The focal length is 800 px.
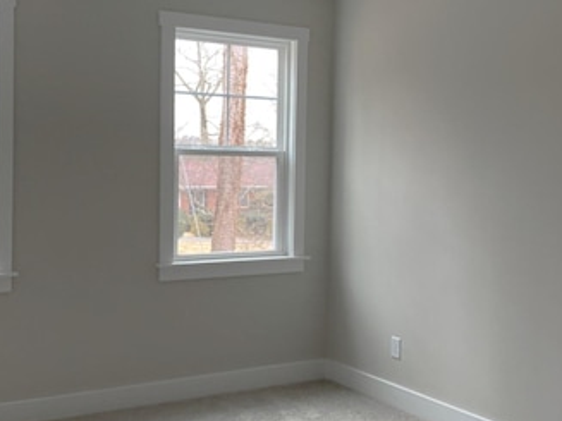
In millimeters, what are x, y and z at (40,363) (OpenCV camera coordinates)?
(-1301, 826, 4400)

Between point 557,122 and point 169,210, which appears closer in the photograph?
point 557,122

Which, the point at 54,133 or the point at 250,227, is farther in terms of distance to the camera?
the point at 250,227

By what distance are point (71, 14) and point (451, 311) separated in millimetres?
2617

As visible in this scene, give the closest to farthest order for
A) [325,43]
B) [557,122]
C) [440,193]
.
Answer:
[557,122], [440,193], [325,43]

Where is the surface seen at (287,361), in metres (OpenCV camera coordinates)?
(0.05, 0.97, 5.21)

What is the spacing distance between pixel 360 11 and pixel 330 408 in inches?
95.7

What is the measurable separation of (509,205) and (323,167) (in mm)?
1591

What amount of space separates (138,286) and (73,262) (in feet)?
1.36

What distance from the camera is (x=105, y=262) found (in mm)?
4558

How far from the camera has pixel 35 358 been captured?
438cm

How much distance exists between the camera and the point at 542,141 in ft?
12.6

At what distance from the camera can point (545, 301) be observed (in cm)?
382

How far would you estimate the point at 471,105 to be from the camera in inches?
166

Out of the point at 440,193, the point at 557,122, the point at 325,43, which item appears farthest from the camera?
the point at 325,43

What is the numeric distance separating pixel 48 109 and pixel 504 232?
2477 millimetres

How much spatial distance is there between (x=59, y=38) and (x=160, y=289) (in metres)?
1.53

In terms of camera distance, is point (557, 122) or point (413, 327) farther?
point (413, 327)

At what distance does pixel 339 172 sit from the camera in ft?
17.3

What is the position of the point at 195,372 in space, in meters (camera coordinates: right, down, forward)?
(-0.52, 0.97, 4.88)

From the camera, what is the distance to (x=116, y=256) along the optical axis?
4.59m

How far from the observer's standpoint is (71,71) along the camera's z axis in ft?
14.4

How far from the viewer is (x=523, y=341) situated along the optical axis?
12.9 feet
